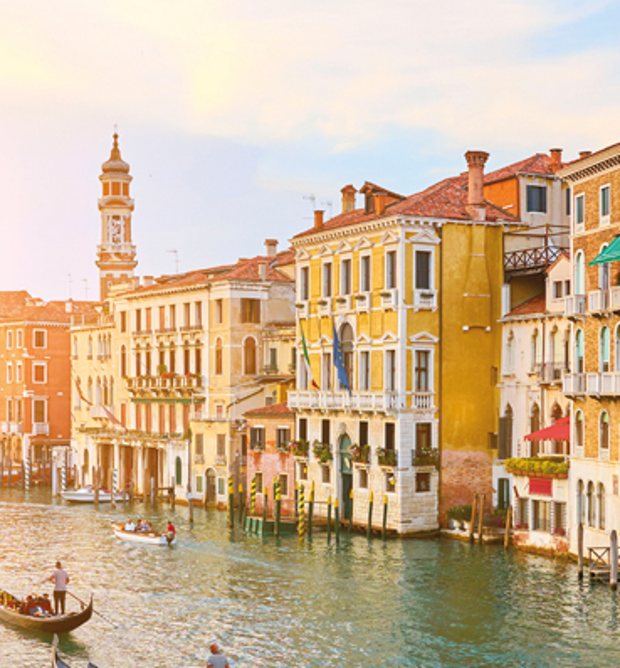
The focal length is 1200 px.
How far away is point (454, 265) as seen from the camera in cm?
4158

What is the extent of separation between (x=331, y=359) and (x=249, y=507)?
6735 mm

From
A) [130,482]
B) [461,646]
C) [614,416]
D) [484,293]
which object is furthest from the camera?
[130,482]

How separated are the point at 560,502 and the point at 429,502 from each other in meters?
6.25

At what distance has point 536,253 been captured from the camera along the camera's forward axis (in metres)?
40.9

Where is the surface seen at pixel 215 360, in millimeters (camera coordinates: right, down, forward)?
(-4225, 1212, 53883)

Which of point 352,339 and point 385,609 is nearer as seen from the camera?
point 385,609

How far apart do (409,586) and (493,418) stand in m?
11.5

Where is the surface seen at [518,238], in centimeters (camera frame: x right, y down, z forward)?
(728, -334, 4232)

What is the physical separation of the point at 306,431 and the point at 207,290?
10.5 meters

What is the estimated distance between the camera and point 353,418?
143 feet

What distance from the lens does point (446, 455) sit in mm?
41239

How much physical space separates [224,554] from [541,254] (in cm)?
1462

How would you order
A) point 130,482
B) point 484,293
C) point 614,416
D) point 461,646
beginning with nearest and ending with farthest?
point 461,646 → point 614,416 → point 484,293 → point 130,482

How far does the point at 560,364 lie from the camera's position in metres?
38.0

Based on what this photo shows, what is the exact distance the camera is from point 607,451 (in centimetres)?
3324

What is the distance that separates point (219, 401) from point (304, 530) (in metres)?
12.1

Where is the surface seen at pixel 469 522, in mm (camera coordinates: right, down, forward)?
(5293, 6246, 39806)

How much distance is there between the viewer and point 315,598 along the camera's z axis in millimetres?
30149

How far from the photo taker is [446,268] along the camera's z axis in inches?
1634

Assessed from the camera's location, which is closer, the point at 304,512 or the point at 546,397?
the point at 546,397

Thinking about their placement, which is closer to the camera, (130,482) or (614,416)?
(614,416)

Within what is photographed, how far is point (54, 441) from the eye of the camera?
237 ft
